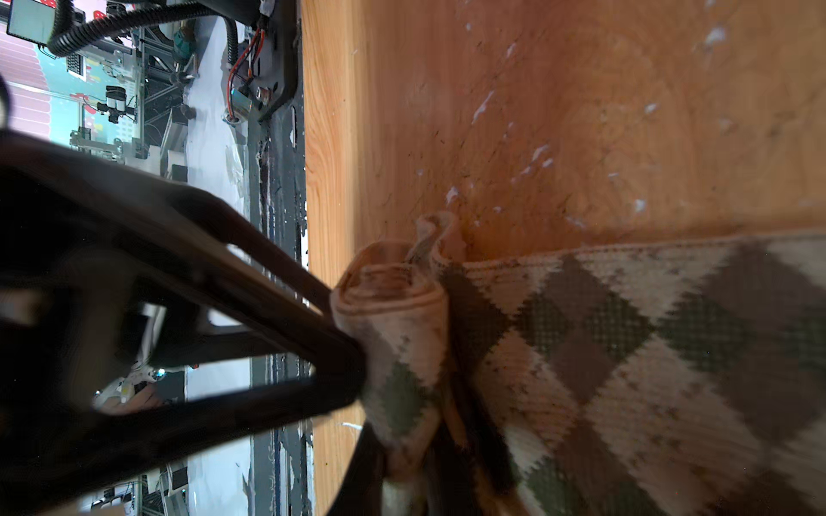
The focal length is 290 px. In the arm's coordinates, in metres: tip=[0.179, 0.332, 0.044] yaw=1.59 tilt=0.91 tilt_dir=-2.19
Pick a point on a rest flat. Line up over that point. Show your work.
Rest flat: at (648, 348)
Spot straight below the gripper: (454, 386)
Gap right in the picture ≈ 0.061 m
Gap up in the picture ≈ 0.028 m
Picture right, in the arm's axes = (cos(yaw), sin(yaw)) = (cos(1.59), sin(1.59)) = (-0.019, 1.000)
Picture up, in the arm's axes = (-sin(yaw), cos(yaw)) = (-1.000, -0.019)
Move = gap right × picture right + gap up × picture up = 0.061 × (-0.019, 1.000) + 0.028 × (-1.000, -0.019) = (-0.029, 0.060) m
Target = tip + move = (0.179, 0.332) + (-0.029, 0.060) = (0.150, 0.392) m
Distance to move = √((-0.029)² + 0.060²) = 0.067 m
Lined up already (within 0.02 m)? 0.067 ≥ 0.02, so no
